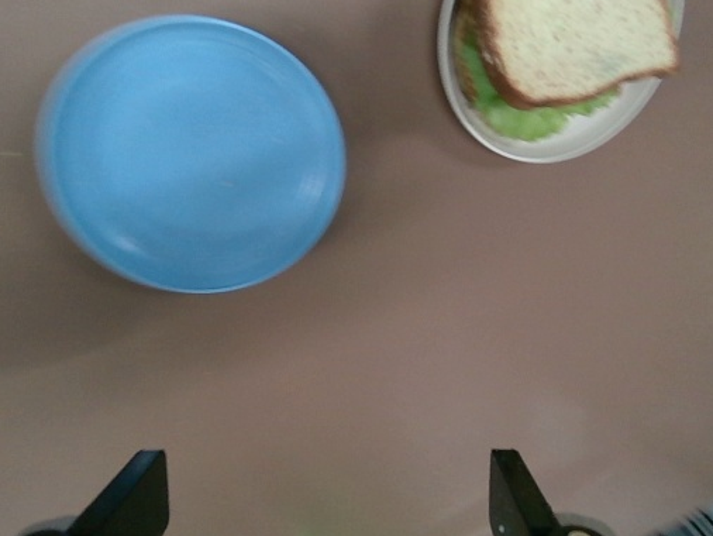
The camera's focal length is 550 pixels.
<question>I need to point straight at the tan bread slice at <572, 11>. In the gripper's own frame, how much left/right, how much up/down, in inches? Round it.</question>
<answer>You'd move 6 in to the right and 8 in up.</answer>
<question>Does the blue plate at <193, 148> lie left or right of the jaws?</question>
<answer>That's left.</answer>
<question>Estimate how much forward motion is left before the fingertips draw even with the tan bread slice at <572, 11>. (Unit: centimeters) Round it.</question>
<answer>The tan bread slice at <572, 11>: 20 cm.</answer>
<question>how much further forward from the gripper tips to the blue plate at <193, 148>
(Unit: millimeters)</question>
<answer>The blue plate at <193, 148>: 239 mm.</answer>
